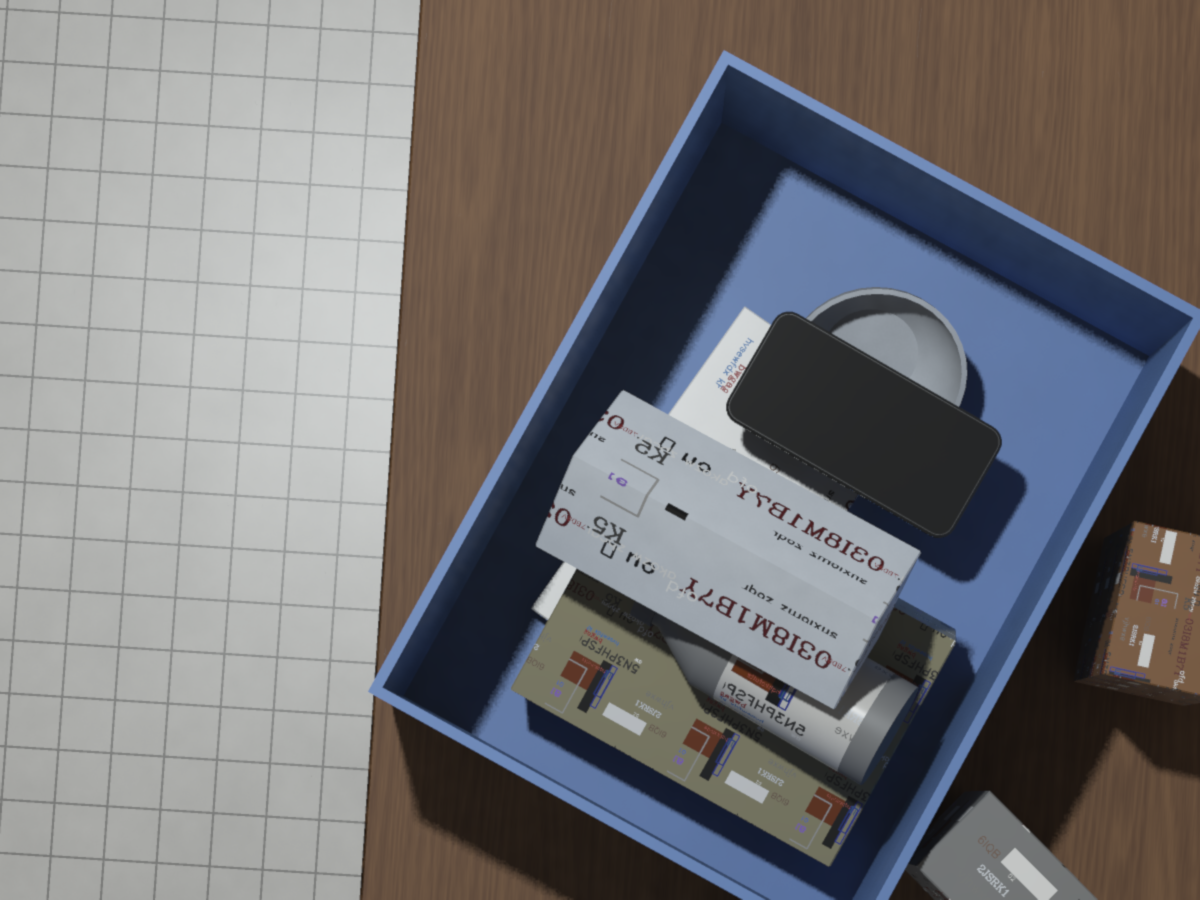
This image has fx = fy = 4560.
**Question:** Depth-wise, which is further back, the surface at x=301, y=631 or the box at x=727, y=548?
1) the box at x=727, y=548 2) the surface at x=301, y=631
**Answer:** 2) the surface at x=301, y=631

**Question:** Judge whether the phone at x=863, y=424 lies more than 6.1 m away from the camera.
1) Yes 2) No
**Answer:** 2) No

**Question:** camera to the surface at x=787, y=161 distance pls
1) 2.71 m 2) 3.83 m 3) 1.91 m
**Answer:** 1) 2.71 m

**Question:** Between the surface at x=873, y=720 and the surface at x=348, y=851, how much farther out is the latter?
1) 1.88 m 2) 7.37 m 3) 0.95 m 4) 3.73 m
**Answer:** 3) 0.95 m

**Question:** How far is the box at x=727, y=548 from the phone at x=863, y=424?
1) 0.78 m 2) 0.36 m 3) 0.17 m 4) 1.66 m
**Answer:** 3) 0.17 m

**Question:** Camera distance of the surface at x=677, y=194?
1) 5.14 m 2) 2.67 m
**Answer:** 2) 2.67 m

